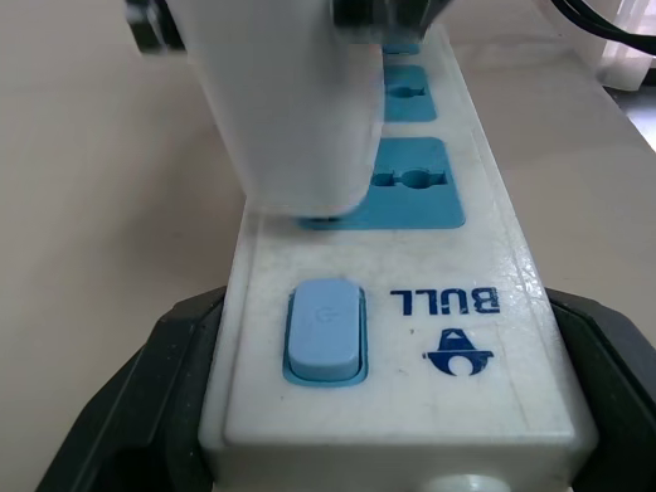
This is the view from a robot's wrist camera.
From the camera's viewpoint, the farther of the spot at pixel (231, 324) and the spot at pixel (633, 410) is the spot at pixel (231, 324).
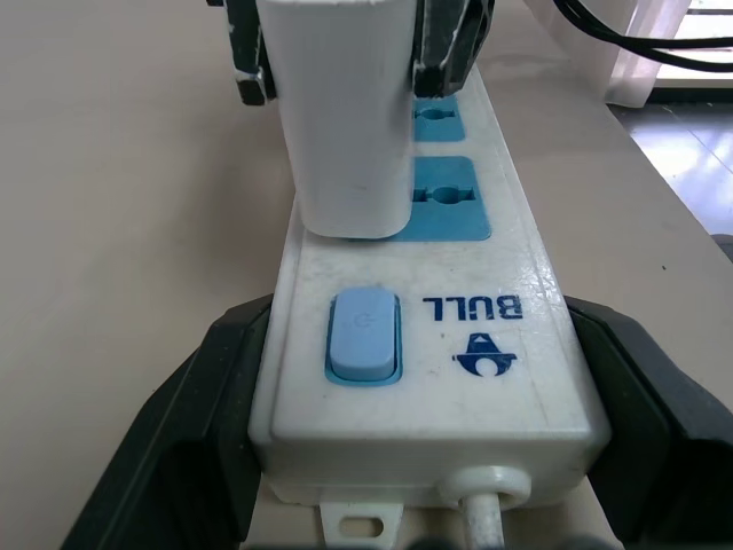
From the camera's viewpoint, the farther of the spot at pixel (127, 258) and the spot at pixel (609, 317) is the spot at pixel (127, 258).
